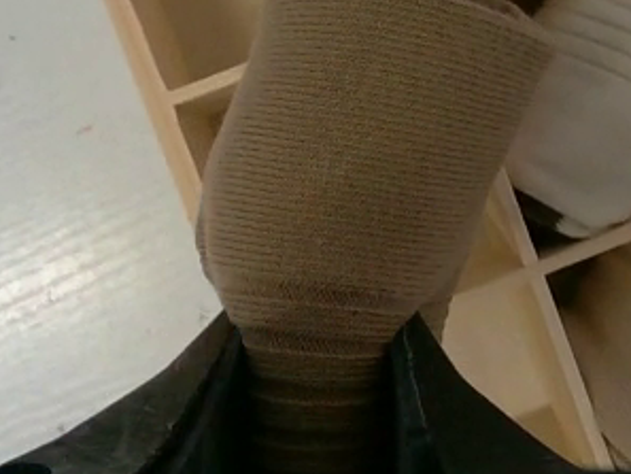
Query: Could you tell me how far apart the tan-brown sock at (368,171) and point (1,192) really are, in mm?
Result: 195
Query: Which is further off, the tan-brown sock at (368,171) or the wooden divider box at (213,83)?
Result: wooden divider box
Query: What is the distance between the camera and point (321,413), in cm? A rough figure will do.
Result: 12
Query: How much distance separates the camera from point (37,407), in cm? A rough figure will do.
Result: 28
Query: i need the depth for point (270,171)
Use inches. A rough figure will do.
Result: 5
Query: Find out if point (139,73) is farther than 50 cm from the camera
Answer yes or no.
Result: No
